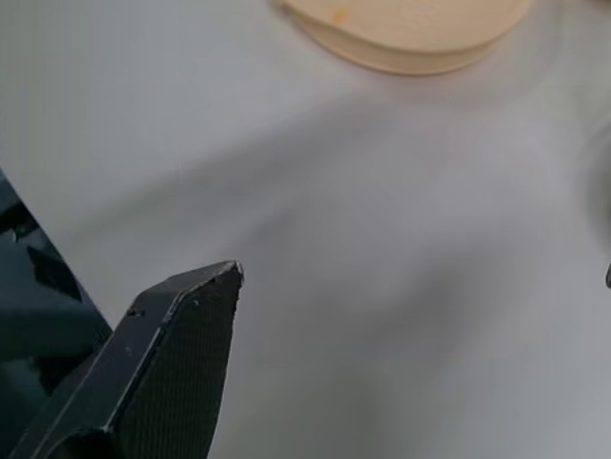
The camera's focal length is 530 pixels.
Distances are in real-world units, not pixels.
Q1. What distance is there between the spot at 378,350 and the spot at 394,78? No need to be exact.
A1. 5 inches

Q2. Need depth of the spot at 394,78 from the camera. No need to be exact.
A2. 9 inches

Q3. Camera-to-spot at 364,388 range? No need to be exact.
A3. 7 inches

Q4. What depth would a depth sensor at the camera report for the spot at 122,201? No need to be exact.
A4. 8 inches

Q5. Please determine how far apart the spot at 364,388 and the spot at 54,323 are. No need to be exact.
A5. 13 inches

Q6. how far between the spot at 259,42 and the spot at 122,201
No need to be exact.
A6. 4 inches

